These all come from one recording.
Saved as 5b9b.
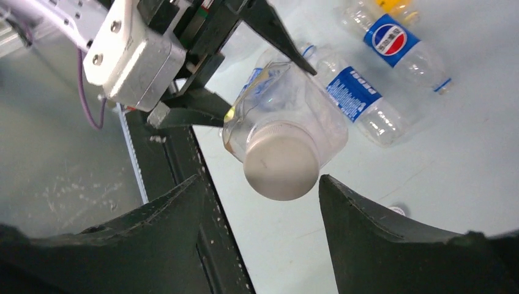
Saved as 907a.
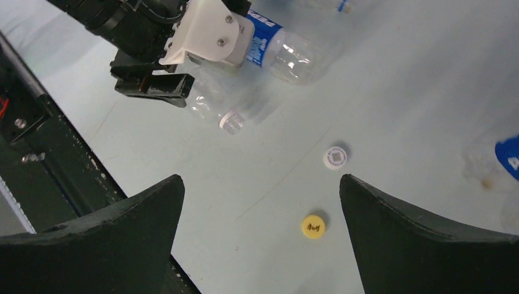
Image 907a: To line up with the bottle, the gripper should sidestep right.
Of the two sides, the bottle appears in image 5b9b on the right.
